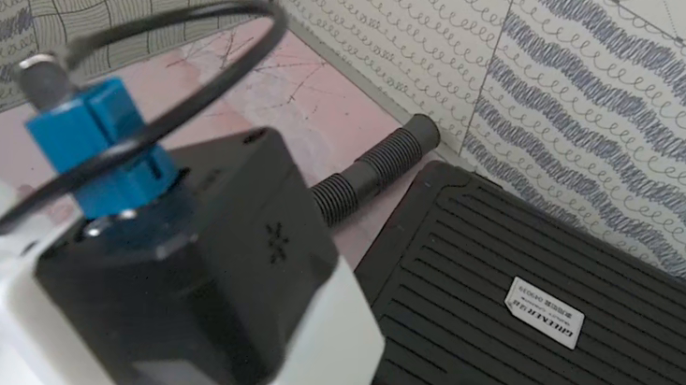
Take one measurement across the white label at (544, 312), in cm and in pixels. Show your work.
True span ~ 7.1 cm
Edges: (509, 291), (579, 333)
Apparent span = sqrt((579 - 509)**2 + (333 - 291)**2) = 82 px
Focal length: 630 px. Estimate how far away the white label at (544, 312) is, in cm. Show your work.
Distance = focal length * true span / apparent span = 630 * 7.1 / 82 = 54.5 cm
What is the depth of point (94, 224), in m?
0.092
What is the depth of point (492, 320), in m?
0.557
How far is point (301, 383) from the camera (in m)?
0.092
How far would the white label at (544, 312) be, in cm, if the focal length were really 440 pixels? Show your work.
Distance = focal length * true span / apparent span = 440 * 7.1 / 82 = 38.1 cm
